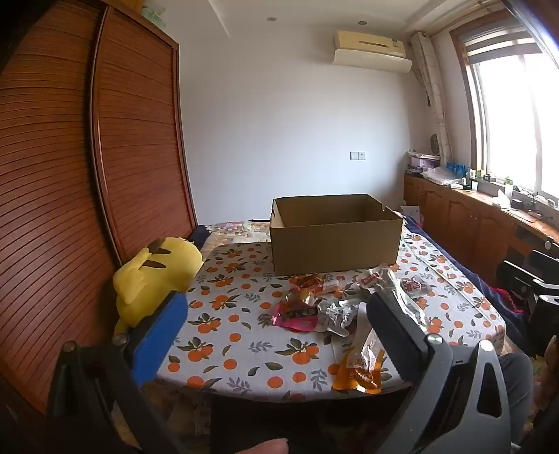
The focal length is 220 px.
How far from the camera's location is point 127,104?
2.025ft

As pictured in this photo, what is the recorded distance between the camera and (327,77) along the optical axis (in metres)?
1.745

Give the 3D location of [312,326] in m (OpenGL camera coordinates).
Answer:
(0.059, -0.160, -0.333)

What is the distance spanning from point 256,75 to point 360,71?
1111mm

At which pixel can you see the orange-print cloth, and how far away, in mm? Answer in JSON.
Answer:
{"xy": [237, 335], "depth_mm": 329}

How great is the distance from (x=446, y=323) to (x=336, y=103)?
2.184 m

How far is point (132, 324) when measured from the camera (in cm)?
49.9

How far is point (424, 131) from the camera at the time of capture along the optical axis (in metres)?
1.866

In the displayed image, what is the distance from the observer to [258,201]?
2.286 meters

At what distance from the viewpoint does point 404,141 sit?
194.9 cm

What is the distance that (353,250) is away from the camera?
0.456 m

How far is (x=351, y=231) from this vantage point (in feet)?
1.428

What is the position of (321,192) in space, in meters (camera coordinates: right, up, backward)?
(0.469, 0.416, -2.232)

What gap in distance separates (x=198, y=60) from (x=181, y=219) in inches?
74.26

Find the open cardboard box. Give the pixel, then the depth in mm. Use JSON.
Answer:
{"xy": [335, 238], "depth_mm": 441}

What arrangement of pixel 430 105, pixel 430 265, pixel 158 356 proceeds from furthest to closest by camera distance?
pixel 430 105 > pixel 430 265 > pixel 158 356

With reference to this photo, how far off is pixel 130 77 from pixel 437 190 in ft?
7.545

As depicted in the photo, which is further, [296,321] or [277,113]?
[277,113]

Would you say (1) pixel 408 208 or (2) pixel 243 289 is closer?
(2) pixel 243 289
